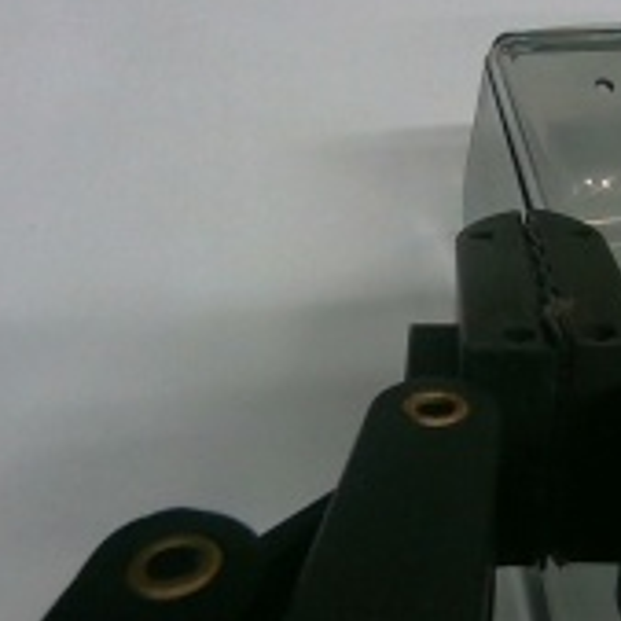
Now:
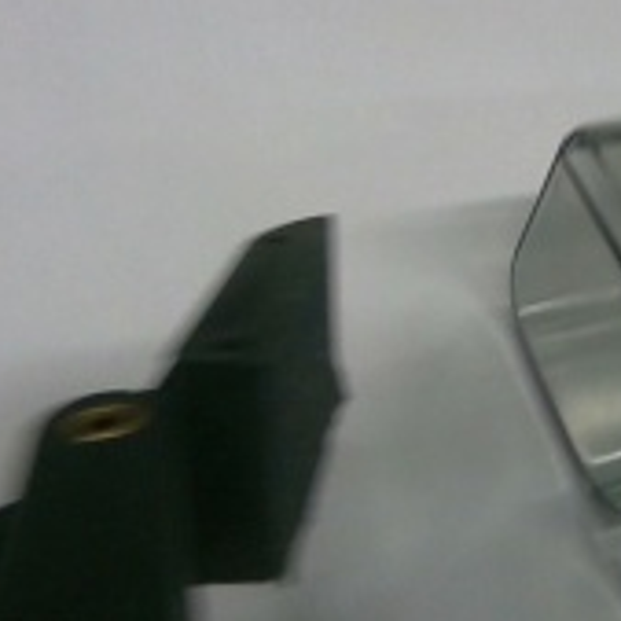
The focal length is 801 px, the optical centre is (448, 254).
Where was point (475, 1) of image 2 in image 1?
out of view
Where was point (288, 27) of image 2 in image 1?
out of view
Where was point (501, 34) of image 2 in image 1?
out of view
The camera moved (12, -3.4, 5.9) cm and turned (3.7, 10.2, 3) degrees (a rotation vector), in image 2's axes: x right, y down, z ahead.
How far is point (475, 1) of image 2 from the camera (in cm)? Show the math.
Match in image 1: out of view, so can't triangulate
Estimated depth ≈ 25.3 cm
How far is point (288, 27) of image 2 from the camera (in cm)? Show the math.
Match in image 1: out of view, so can't triangulate
Estimated depth ≈ 22.4 cm
